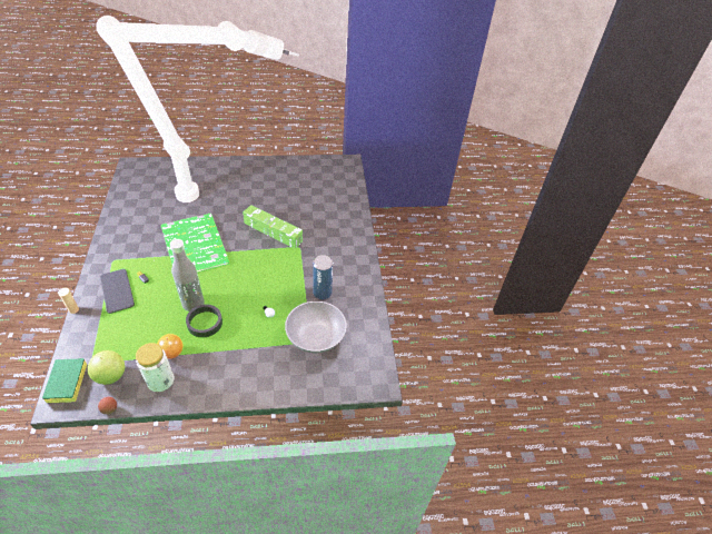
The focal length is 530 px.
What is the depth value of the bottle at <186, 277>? I'd say 1.33 m.
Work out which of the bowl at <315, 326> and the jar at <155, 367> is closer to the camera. That's the jar.
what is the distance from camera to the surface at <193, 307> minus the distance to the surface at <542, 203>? Around -0.52 m, I think.
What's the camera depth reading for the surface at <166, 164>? The depth is 1.85 m.
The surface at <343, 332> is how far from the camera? The surface at <343, 332> sits about 1.37 m away.
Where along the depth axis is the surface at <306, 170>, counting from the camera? 1.87 m from the camera.
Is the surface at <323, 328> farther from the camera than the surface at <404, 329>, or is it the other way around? Farther: the surface at <404, 329>
